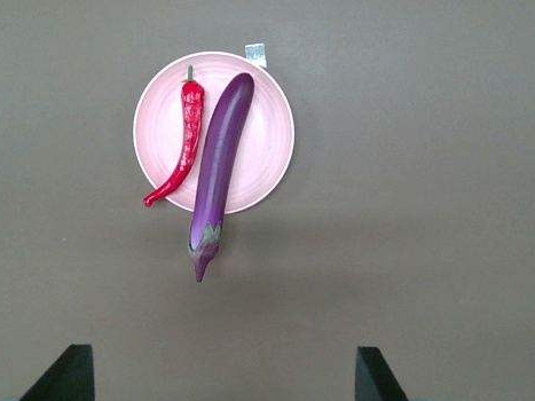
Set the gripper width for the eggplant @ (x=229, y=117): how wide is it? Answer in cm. 3.8 centimetres
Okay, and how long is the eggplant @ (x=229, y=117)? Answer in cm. 23.3 centimetres
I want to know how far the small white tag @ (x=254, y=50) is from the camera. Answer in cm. 54.7 centimetres
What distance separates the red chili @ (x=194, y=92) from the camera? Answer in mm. 537 millimetres
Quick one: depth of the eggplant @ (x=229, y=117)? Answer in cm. 51.4 centimetres
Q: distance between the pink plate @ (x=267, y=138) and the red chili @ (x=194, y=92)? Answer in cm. 10.5 centimetres
